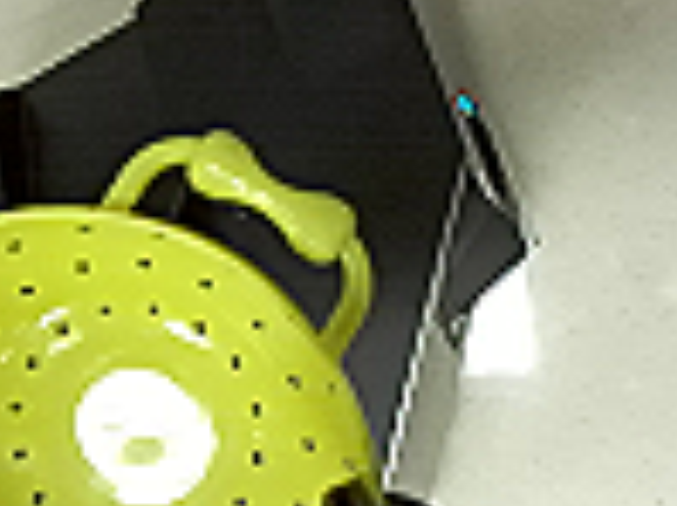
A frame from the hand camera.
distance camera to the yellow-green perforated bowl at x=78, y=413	6.1 inches.
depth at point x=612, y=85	26.7 inches.
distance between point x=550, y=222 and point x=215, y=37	16.2 inches.
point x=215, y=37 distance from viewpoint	19.6 inches.
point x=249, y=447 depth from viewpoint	6.1 inches.
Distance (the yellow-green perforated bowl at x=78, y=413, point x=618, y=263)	25.3 inches.
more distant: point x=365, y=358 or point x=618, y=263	Point x=618, y=263.
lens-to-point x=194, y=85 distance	19.8 inches.
